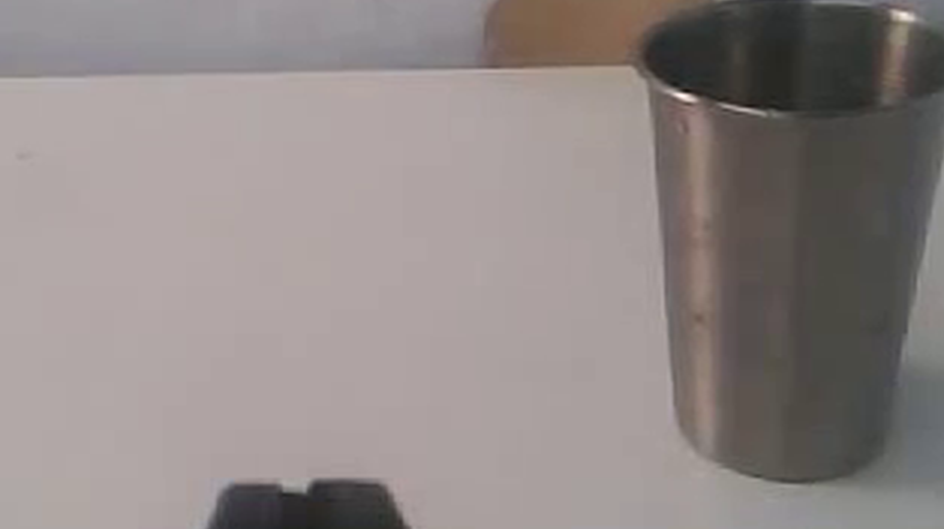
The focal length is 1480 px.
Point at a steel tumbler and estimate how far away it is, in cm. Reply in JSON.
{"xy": [801, 238], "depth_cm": 38.9}
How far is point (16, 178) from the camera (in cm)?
65.6
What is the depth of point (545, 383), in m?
0.483
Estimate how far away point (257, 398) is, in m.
0.487
